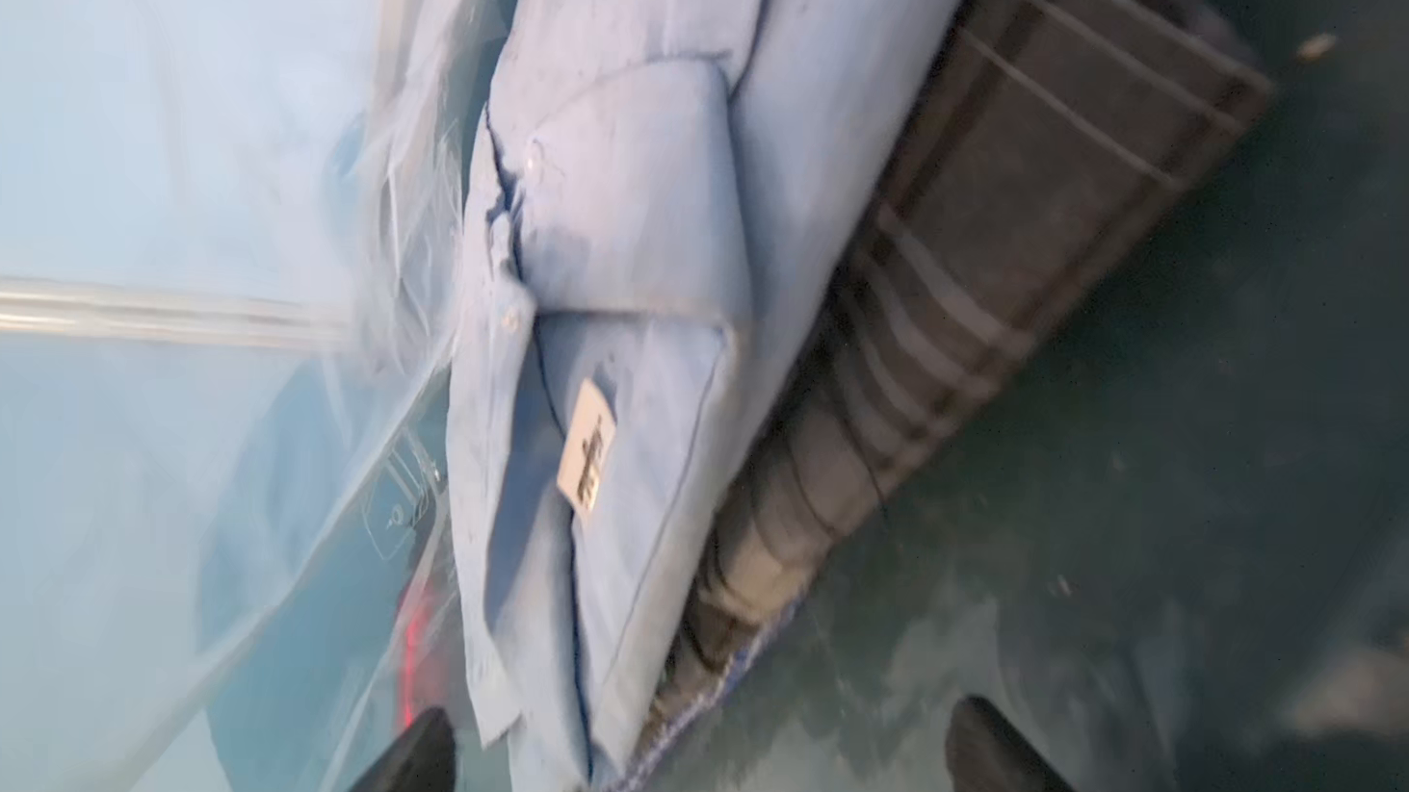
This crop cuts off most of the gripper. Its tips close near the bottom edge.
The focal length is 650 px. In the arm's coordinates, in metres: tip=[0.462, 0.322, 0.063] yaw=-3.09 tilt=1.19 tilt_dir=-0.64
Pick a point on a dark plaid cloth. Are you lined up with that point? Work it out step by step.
Dark plaid cloth: at (1005, 235)
Going straight down, the gripper lands at: (922, 731)
Gap right in the image ≈ 0.036 m
Gap up in the image ≈ 0.070 m
Image right, in the arm's axes = (cos(yaw), sin(yaw)) = (cos(-3.09), sin(-3.09)) = (-0.999, -0.052)
Image up, in the arm's axes = (-sin(yaw), cos(yaw)) = (0.052, -0.999)
Move = gap right × image right + gap up × image up = 0.036 × (-0.999, -0.052) + 0.070 × (0.052, -0.999) = (-0.032, -0.072) m
Target = tip + move = (0.462, 0.322) + (-0.032, -0.072) = (0.430, 0.250) m
Length of the move = √((-0.032)² + (-0.072)²) = 0.079 m
Lined up (within 0.02 m)? 0.079 ≥ 0.02, so no
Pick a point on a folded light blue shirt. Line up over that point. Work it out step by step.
Folded light blue shirt: at (626, 337)
Going straight down, the gripper lands at: (922, 731)
Gap right in the image ≈ -0.030 m
Gap up in the image ≈ 0.069 m
Image right, in the arm's axes = (cos(yaw), sin(yaw)) = (cos(-3.09), sin(-3.09)) = (-0.999, -0.052)
Image up, in the arm's axes = (-sin(yaw), cos(yaw)) = (0.052, -0.999)
Move = gap right × image right + gap up × image up = -0.030 × (-0.999, -0.052) + 0.069 × (0.052, -0.999) = (0.034, -0.067) m
Target = tip + move = (0.462, 0.322) + (0.034, -0.067) = (0.496, 0.255) m
Length of the move = √(0.034² + (-0.067)²) = 0.075 m
Lined up already (within 0.02 m)? 0.075 ≥ 0.02, so no
